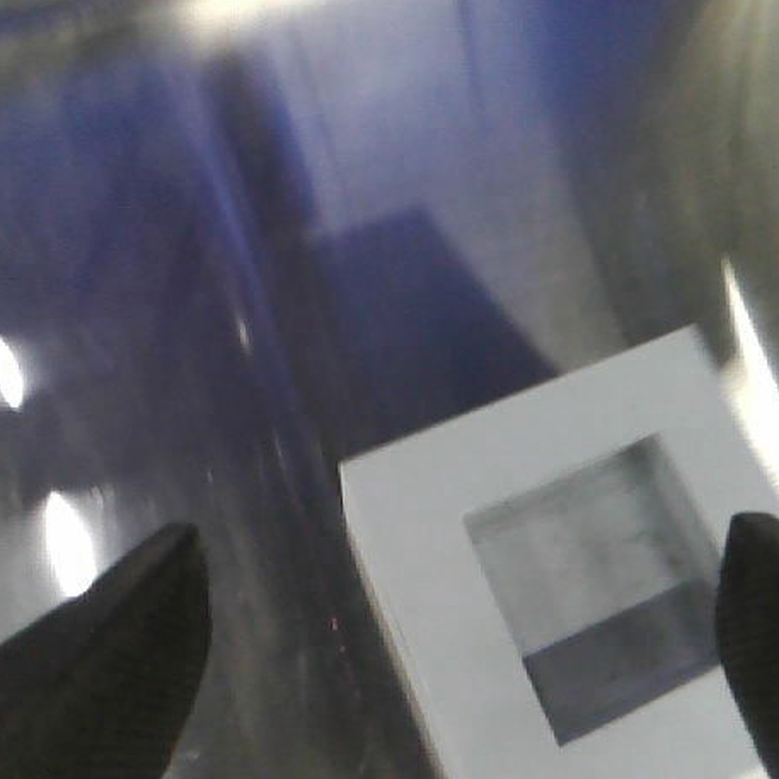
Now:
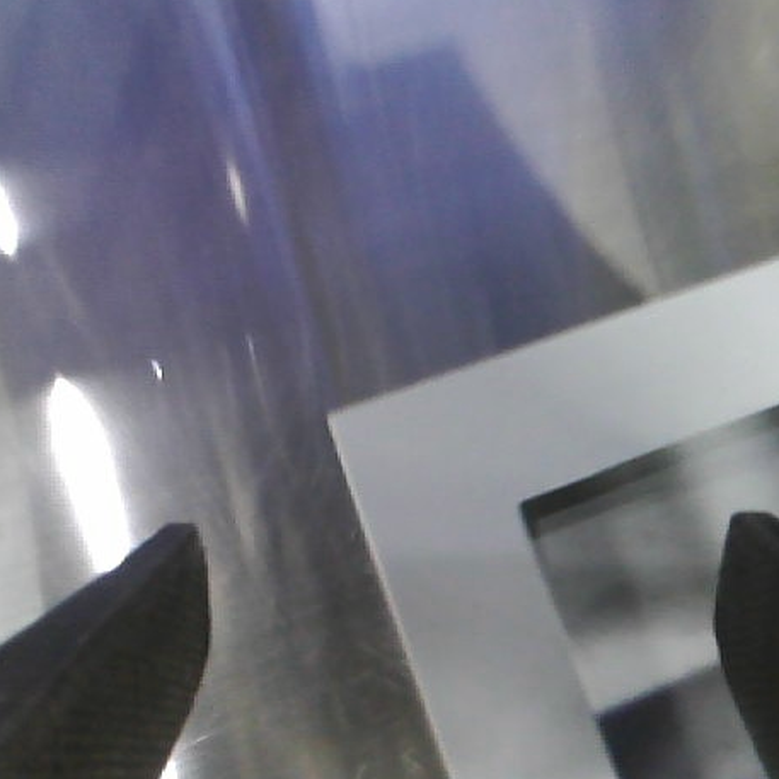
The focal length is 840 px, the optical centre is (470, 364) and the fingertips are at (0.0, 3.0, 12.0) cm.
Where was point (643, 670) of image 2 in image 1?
[553, 627]
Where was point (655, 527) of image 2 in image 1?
[558, 533]
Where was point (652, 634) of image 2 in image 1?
[558, 604]
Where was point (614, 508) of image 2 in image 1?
[529, 521]
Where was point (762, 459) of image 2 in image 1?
[626, 485]
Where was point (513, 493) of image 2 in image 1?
[459, 511]
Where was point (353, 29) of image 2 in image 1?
[348, 204]
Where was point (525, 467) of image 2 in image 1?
[467, 495]
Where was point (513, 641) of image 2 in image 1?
[465, 613]
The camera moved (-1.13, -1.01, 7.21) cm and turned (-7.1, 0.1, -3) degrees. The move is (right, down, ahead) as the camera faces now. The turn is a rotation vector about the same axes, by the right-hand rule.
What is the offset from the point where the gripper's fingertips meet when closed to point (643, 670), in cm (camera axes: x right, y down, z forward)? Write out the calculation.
Same point in image 1: (553, 627)
Lens distortion: small
Corrected for the turn = (553, 627) rotated by (7.1, -0.1, 3) degrees = (538, 520)
Parallax in y = 520 - 670 = -150 px
Pixels from centre = 520 - 364 = 156 px
Depth = (focal length * move down - pixels from centre * move ahead) / parallax = (840 * (-1.01) - 156 * 7.21) / (-150) = (-848.4 - 1124.76) / (-150) = -1973.16 / (-150) = 13.2 cm
Right of the camera = (x - centre x) * depth / focal length = (643 - 470) * 13.2 / 840 = 2.7 cm
Down from the camera = (y - centre y) * depth / focal length = (670 - 364) * 13.2 / 840 = 4.8 cm
Offset = (right, down, depth) - fingertips = (2.7, 4.8, 13.2) - (0.0, 3.0, 12.0) = (2.7, 1.8, 1.2) cm
Between the fingers? no
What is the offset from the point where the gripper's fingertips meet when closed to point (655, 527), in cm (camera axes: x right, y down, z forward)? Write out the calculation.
Same point in image 1: (558, 533)
Lens distortion: small
Corrected for the turn = (558, 533) rotated by (7.1, -0.1, 3) degrees = (549, 431)
Parallax in x = 549 - 655 = -106 px
Pixels from centre = 549 - 470 = 79 px
Depth = (focal length * move right - pixels from centre * move ahead) / parallax = (840 * (-1.13) - 79 * 7.21) / (-106) = (-949.2 - 569.59) / (-106) = -1518.79 / (-106) = 14.3 cm
Right of the camera = (x - centre x) * depth / focal length = (655 - 470) * 14.3 / 840 = 3.1 cm
Down from the camera = (y - centre y) * depth / focal length = (527 - 364) * 14.3 / 840 = 2.8 cm
Offset = (right, down, depth) - fingertips = (3.1, 2.8, 14.3) - (0.0, 3.0, 12.0) = (3.1, -0.2, 2.3) cm
Between the fingers? no
